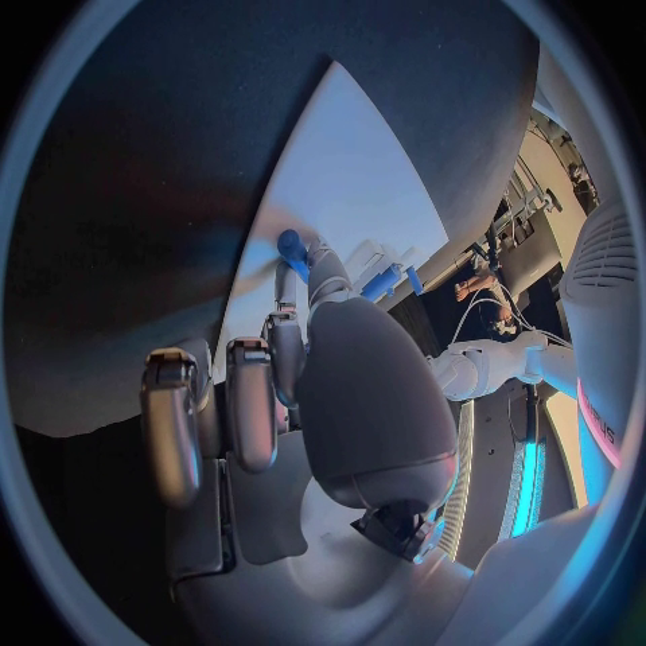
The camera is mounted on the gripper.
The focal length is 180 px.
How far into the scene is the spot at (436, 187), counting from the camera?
13.2cm from the camera.
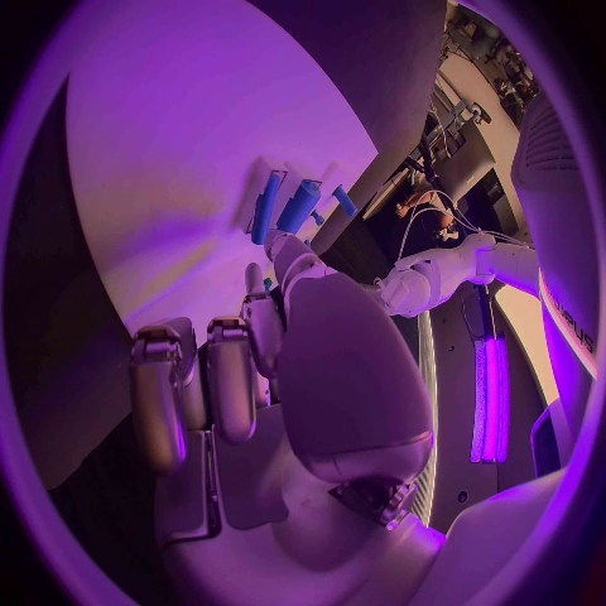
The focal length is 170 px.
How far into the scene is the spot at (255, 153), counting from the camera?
9.5cm from the camera.
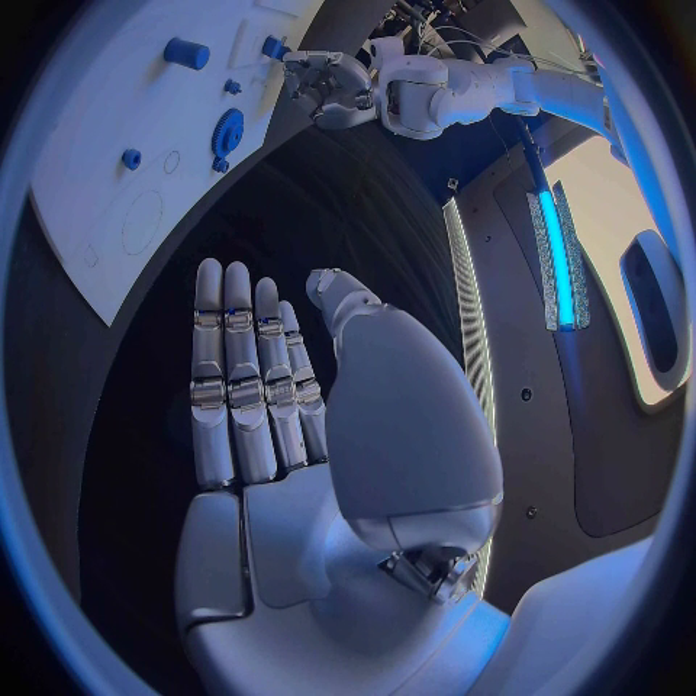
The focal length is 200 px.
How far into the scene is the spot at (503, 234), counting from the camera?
164.2cm from the camera.
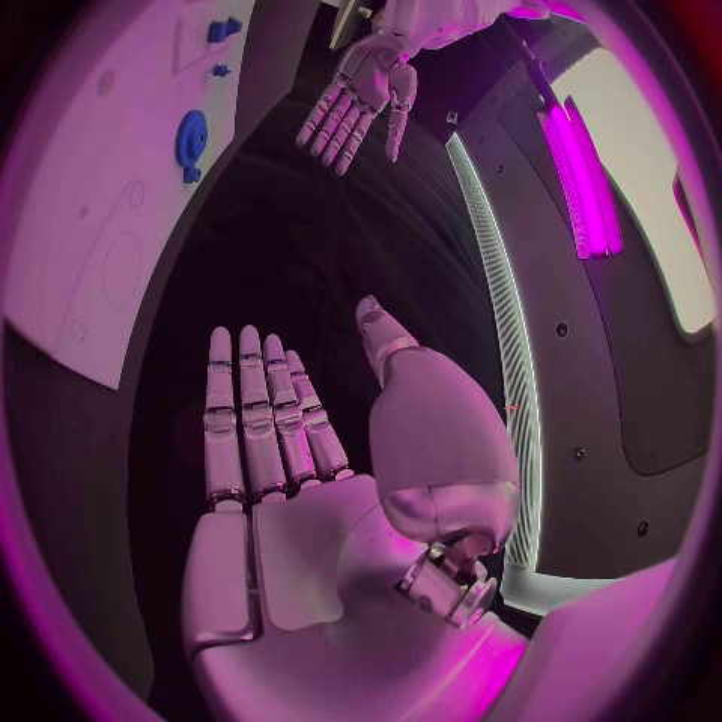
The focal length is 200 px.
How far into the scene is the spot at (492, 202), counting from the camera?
168.6cm from the camera.
